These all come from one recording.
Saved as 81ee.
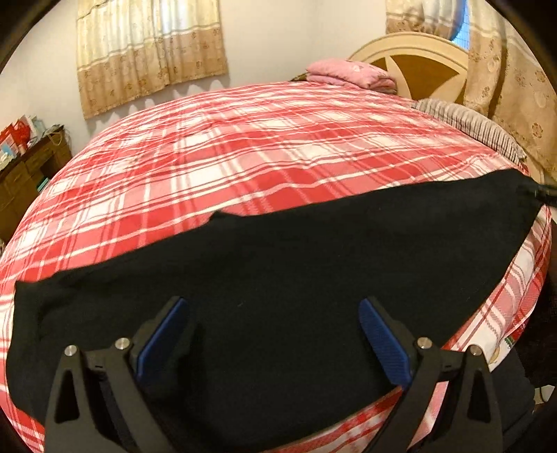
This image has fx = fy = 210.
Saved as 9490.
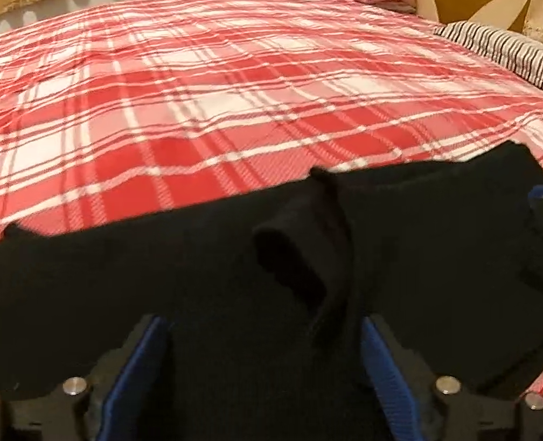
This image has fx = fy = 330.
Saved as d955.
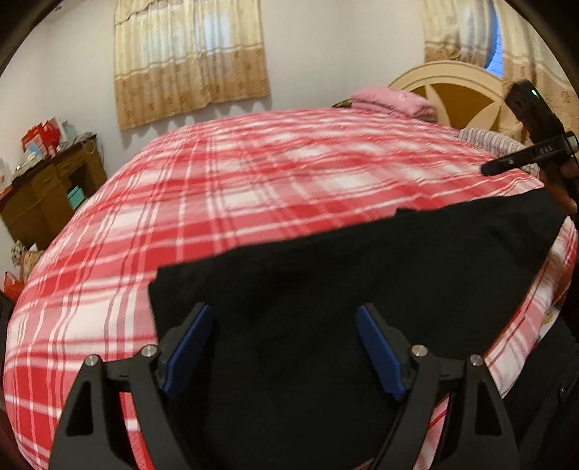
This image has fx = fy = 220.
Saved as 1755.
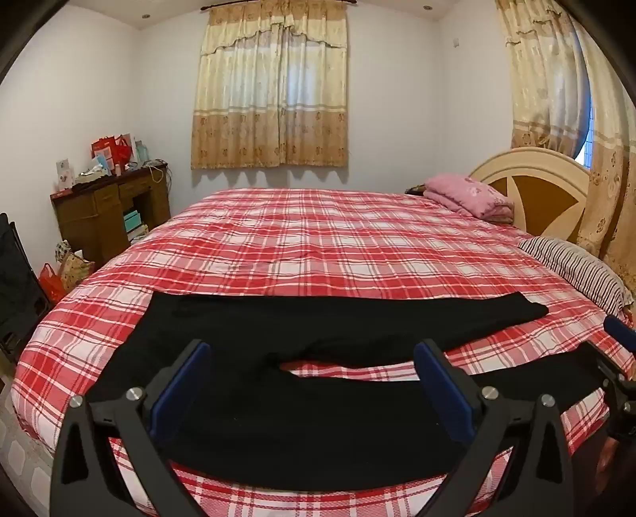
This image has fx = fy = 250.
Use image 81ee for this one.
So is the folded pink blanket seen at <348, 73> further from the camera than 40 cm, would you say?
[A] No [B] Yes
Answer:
[B]
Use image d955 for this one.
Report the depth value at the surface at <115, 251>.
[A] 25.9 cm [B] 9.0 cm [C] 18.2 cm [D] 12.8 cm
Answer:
[C]
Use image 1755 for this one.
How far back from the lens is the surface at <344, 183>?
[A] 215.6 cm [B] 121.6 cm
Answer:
[A]
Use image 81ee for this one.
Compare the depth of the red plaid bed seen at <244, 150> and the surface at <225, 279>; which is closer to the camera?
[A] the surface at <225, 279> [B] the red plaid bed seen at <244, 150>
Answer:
[A]
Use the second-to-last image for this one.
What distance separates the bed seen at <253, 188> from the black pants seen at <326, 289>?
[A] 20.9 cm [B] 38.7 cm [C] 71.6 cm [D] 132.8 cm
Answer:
[A]
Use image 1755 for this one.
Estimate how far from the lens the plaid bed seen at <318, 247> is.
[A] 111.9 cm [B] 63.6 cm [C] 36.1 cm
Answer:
[B]
